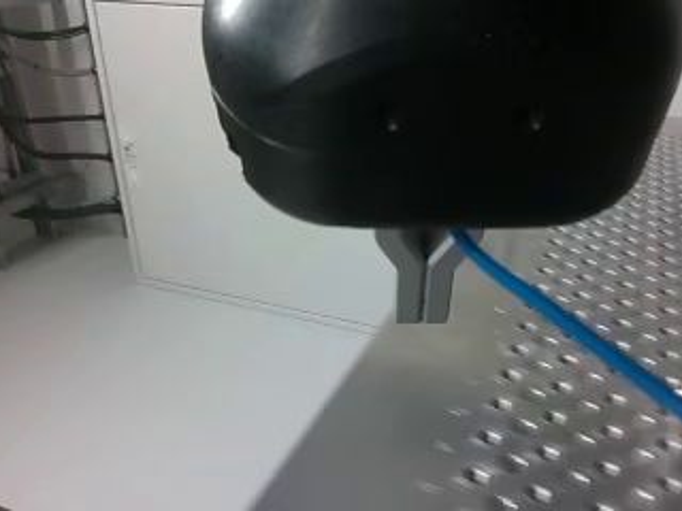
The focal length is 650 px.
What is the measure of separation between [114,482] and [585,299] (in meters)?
0.983

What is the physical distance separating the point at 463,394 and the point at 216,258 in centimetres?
135.7

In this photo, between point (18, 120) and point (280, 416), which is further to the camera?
point (18, 120)

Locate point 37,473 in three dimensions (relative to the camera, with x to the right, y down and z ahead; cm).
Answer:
(-51.0, 36.9, 111.1)

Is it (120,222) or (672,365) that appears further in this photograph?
(120,222)

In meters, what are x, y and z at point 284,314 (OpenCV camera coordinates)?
(-0.134, 0.140, 1.548)

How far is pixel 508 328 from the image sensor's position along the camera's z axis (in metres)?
0.292

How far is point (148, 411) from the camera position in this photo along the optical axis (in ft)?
4.084

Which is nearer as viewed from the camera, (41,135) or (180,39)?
(180,39)

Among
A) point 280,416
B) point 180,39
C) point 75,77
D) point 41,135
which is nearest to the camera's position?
point 280,416

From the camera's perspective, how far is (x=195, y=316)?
5.088 feet

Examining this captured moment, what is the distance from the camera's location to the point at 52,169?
189.1cm

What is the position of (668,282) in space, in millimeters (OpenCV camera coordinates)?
(171, 14, 332)

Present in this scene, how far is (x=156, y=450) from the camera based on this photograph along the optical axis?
115.4 centimetres

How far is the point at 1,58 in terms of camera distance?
168.2cm

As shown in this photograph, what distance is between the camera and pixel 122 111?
4.849 feet

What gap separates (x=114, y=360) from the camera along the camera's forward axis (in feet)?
4.565

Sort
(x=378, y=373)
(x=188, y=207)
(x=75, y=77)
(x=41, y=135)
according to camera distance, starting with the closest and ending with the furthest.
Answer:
(x=378, y=373) < (x=188, y=207) < (x=75, y=77) < (x=41, y=135)

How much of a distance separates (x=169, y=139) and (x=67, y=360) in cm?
52.3

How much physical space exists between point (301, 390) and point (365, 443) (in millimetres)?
1096

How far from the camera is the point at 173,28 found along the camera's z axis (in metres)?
1.340

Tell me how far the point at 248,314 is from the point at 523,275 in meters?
1.264

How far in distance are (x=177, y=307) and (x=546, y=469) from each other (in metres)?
1.447
